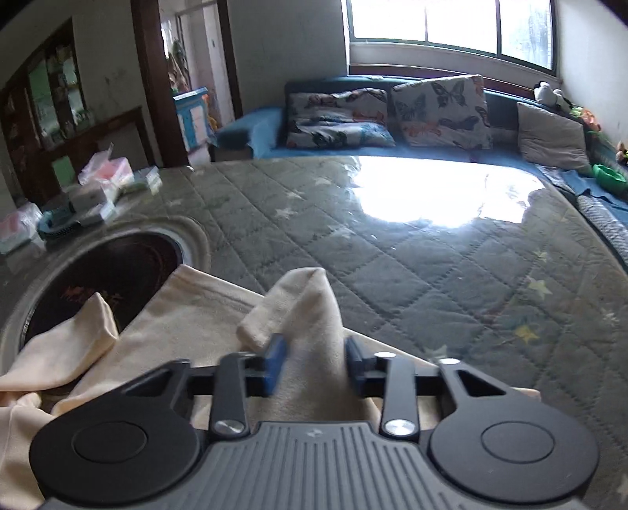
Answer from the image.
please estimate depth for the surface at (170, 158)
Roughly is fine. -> 2.2 m
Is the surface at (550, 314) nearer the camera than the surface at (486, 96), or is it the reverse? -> the surface at (550, 314)
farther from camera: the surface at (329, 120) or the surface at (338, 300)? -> the surface at (329, 120)
